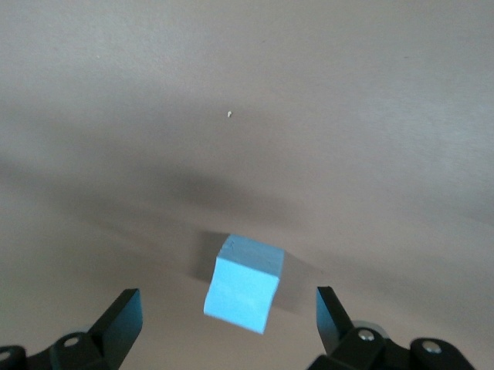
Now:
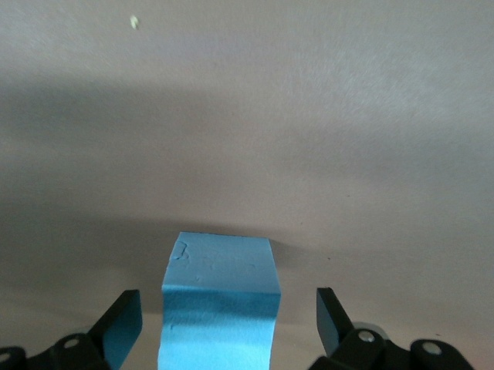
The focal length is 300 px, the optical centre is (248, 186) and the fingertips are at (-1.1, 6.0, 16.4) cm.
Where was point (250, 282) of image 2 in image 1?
[264, 268]
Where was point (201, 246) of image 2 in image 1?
[241, 244]
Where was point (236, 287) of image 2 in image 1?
[255, 268]
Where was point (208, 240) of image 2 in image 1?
[246, 242]
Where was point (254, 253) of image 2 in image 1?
[272, 255]
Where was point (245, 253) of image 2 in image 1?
[266, 253]
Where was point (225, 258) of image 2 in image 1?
[254, 253]
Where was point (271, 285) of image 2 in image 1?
[275, 273]
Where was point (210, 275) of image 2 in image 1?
[242, 259]
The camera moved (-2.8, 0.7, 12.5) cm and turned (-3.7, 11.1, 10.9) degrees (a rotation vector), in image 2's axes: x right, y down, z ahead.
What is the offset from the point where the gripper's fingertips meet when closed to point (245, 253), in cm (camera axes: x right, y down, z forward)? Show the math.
Match in image 1: (266, 253)
Lens distortion: small
Without the rotation = (266, 253) rotated by (3.7, -11.1, -10.9) degrees = (219, 234)
Parallax in x = 219 - 245 = -26 px
Pixels from centre = 219 - 248 = -29 px
Depth = (focal length * move right - pixels from centre * move ahead) / parallax = (300 * (-2.8) - (-29) * 12.5) / (-26) = (-840 - (-362.5)) / (-26) = -477.5 / (-26) = 18.4 cm
Right of the camera = (x - centre x) * depth / focal length = (245 - 248) * 18.4 / 300 = -0.2 cm
Down from the camera = (y - centre y) * depth / focal length = (253 - 186) * 18.4 / 300 = 4.1 cm
Offset = (right, down, depth) - fingertips = (-0.2, 4.1, 18.4) - (-1.1, 6.0, 16.4) = (0.9, -1.9, 2.0) cm
Is that point where the fingertips would close? no
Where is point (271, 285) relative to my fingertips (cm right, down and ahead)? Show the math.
Match in image 1: (275, 273)
Lens distortion: small
Without the rotation = (275, 273) rotated by (3.7, -11.1, -10.9) degrees = (231, 251)
Parallax in x = 231 - 271 = -40 px
Pixels from centre = 231 - 248 = -17 px
Depth = (focal length * move right - pixels from centre * move ahead) / parallax = (300 * (-2.8) - (-17) * 12.5) / (-40) = (-840 - (-212.5)) / (-40) = -627.5 / (-40) = 15.7 cm
Right of the camera = (x - centre x) * depth / focal length = (271 - 248) * 15.7 / 300 = 1.2 cm
Down from the camera = (y - centre y) * depth / focal length = (285 - 186) * 15.7 / 300 = 5.2 cm
Offset = (right, down, depth) - fingertips = (1.2, 5.2, 15.7) - (-1.1, 6.0, 16.4) = (2.3, -0.8, -0.7) cm
Is that point where the fingertips would close? maybe
